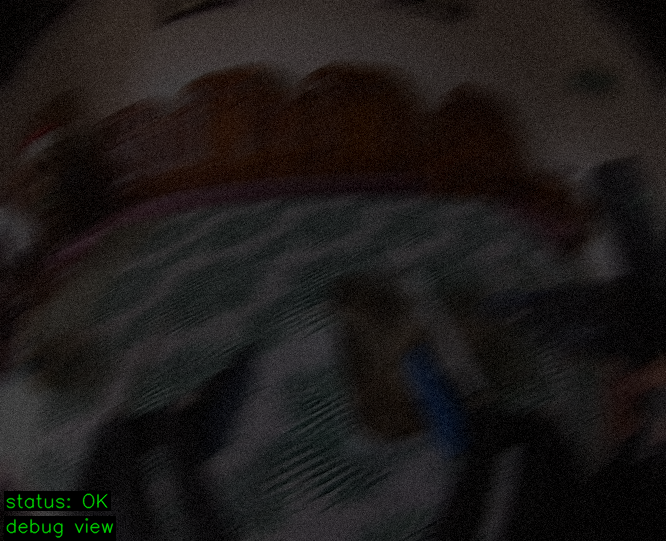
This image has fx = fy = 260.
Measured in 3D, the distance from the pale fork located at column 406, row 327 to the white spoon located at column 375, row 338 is 5.1 cm.
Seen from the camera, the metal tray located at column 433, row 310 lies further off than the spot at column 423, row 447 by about 8.5 cm.
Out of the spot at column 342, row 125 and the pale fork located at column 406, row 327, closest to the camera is the pale fork located at column 406, row 327.
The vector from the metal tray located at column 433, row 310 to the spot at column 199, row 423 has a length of 27.3 cm.
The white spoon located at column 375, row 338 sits 28.7 cm from the camera.
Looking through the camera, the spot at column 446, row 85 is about 107.3 cm away.
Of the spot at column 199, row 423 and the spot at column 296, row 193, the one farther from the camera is the spot at column 296, row 193.
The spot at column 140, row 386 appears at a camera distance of 23.5 cm.
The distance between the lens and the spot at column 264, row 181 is 124.7 cm.
